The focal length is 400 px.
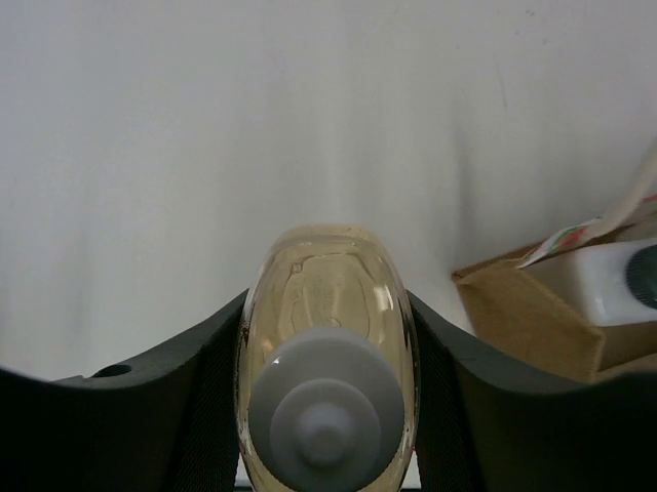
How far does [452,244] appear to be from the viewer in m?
0.400

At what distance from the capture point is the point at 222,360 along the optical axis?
103mm

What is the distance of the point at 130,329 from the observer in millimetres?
430

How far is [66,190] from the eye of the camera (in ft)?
1.535

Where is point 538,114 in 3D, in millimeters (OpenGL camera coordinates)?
(211, 139, -410)

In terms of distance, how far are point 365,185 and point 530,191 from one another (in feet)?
0.538

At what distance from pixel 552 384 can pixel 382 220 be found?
0.350m

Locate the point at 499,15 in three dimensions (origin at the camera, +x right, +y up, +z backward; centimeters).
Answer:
(18.1, 25.4, -43.3)

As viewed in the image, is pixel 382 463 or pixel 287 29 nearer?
pixel 382 463

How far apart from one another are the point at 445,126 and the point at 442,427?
15.03 inches

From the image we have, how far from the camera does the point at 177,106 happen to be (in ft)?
1.527

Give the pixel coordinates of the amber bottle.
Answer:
(327, 308)

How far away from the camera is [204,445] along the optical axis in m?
0.087

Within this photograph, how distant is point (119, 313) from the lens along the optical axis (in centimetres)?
43.4

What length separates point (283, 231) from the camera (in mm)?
424

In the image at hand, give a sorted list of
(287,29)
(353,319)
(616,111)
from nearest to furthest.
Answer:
1. (353,319)
2. (616,111)
3. (287,29)

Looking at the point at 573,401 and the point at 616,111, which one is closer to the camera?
the point at 573,401

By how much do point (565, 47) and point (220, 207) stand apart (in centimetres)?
40.4
